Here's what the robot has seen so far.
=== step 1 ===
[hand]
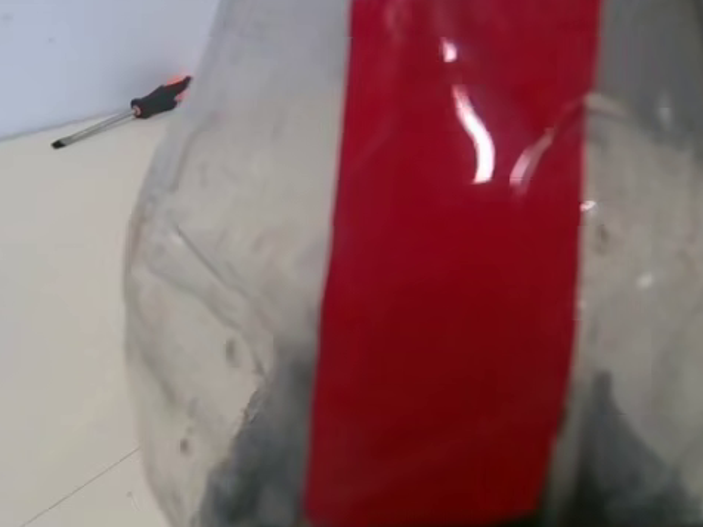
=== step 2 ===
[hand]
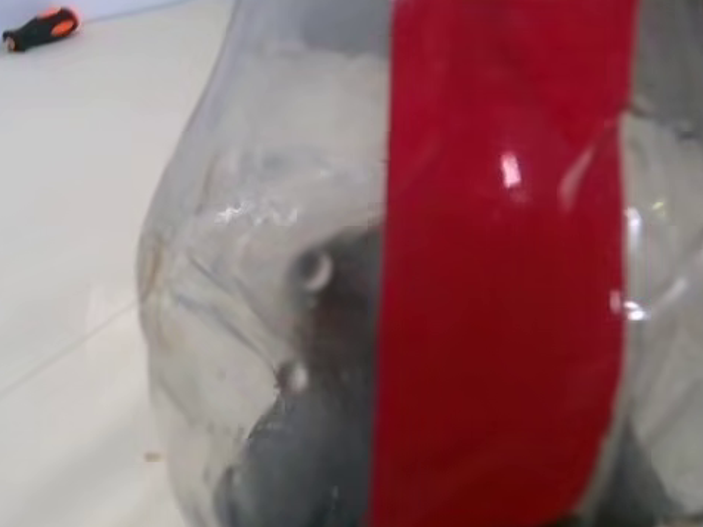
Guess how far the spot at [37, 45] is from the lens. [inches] 24.2 inches
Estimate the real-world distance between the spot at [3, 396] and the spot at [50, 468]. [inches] 1.8 inches
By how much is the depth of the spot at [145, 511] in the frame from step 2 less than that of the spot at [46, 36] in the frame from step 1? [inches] 16.7 inches
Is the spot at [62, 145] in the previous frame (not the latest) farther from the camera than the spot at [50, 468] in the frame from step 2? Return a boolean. true
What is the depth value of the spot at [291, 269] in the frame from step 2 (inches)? 9.0 inches
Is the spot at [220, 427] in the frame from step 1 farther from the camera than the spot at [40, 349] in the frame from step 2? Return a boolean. false
